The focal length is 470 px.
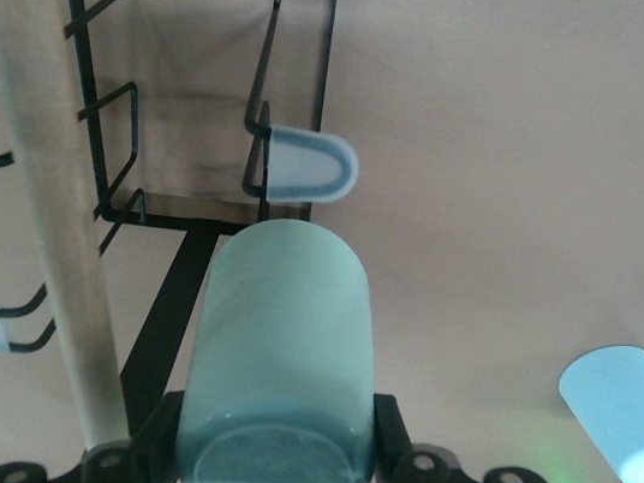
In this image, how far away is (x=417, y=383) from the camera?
390mm

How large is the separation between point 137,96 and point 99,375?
18.0 cm

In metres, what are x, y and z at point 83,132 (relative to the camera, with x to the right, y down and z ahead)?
(-0.141, -0.064, 0.272)

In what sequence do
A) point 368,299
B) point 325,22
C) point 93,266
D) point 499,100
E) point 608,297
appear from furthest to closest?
point 608,297, point 499,100, point 325,22, point 368,299, point 93,266

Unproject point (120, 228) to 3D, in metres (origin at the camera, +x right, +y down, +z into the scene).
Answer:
(-0.134, -0.008, 0.306)

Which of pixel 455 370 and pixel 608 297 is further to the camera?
pixel 455 370

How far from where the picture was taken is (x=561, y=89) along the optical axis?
26.0cm

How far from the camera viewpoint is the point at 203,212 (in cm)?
30.1

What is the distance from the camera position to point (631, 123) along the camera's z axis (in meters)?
0.27

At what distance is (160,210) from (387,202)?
14.7 cm

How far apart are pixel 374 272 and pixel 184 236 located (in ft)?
0.43

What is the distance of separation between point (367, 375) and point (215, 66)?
0.19 meters

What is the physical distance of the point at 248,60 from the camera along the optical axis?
25.2cm

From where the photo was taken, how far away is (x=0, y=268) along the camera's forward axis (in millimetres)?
324

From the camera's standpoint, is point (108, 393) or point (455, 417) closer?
point (108, 393)

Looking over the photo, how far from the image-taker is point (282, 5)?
0.24 m

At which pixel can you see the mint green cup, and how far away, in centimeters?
(282, 367), 12.2 centimeters

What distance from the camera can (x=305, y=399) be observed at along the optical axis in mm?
116
